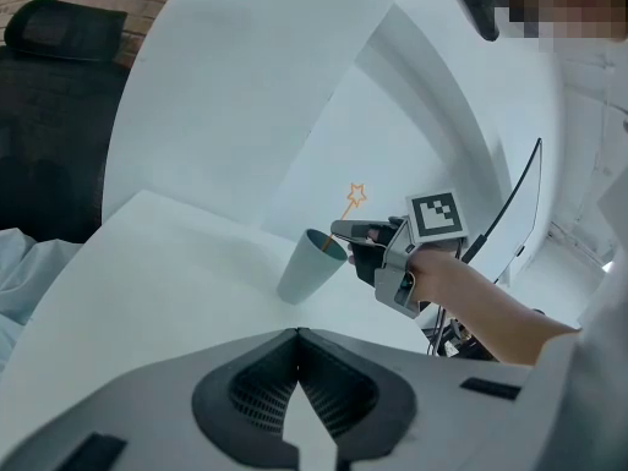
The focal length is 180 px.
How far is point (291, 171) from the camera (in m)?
0.582
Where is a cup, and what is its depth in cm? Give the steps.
Position in the image: (309, 267)
Edges: (289, 259), (329, 279)
Size in the image = sqrt((329 - 289)^2 + (279 - 259)^2) = 45 px
True size ≈ 6.7 cm
Distance = focal length * true size / size in the image = 180 * 6.7 / 45 = 26.8 cm
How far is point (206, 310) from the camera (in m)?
0.217
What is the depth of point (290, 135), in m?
0.360
